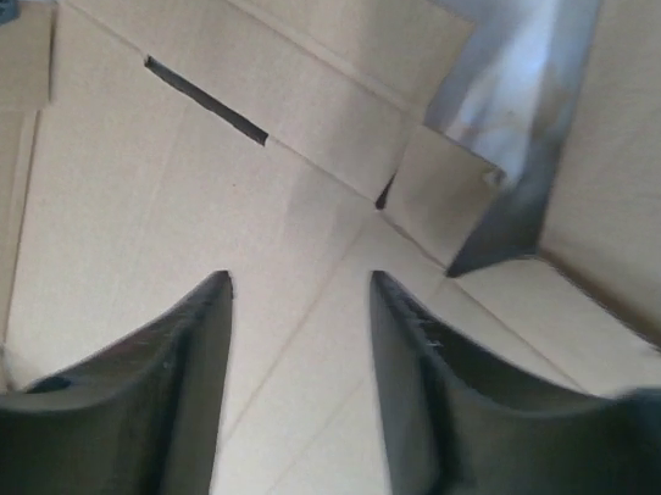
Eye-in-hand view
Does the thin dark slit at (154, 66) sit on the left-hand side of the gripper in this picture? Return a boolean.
True
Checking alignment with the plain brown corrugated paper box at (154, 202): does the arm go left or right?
Left.
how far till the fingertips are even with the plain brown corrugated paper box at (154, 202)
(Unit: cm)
5.5 cm.
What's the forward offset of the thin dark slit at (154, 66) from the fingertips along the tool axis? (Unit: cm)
7.5 cm.
